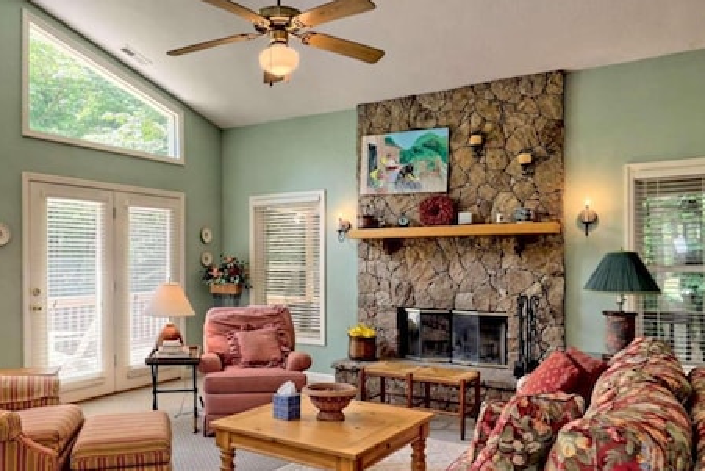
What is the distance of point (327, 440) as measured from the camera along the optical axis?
9.79 feet

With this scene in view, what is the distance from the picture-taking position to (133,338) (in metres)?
6.12

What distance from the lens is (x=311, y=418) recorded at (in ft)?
11.2

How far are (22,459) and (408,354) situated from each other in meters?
4.13

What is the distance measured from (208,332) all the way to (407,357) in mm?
2136

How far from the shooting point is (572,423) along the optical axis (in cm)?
172

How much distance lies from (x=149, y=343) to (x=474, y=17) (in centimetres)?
451

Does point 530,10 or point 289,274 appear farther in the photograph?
point 289,274

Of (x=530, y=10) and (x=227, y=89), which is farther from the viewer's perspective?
(x=227, y=89)

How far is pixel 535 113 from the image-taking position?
5678 millimetres

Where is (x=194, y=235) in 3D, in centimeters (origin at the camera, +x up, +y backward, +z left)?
(0, -703, 191)

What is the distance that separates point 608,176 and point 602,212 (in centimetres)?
31

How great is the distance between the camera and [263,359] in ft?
16.5

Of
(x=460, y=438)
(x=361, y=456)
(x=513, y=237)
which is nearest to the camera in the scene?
(x=361, y=456)

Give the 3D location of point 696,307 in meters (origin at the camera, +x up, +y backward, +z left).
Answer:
(-0.60, -5.14, -2.79)

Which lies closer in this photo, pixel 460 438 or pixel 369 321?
pixel 460 438

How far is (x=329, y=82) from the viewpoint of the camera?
20.1 ft

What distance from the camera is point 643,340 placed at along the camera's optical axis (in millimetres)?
3158

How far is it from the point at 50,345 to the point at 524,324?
4.45m

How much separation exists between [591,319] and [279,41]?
378cm

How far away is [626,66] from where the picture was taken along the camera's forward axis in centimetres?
540

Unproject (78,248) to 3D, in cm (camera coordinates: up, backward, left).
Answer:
(-12, -561, 268)

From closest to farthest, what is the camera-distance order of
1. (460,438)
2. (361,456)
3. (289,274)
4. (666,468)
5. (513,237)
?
1. (666,468)
2. (361,456)
3. (460,438)
4. (513,237)
5. (289,274)
